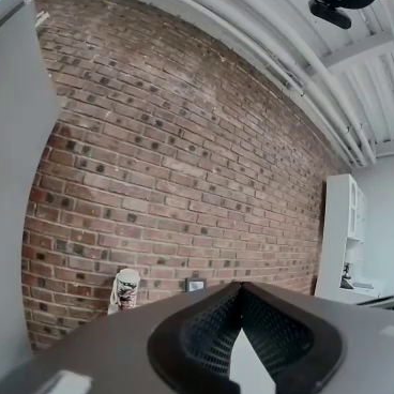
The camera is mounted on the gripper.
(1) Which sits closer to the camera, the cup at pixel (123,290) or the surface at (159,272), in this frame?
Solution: the cup at pixel (123,290)
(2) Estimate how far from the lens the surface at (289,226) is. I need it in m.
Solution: ~1.110 metres
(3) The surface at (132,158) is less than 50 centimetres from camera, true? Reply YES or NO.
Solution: NO
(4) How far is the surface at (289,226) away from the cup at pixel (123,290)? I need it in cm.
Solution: ~115.3 centimetres
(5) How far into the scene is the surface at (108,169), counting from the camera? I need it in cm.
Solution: ~67.8 centimetres
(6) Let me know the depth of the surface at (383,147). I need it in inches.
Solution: ~55.4 inches
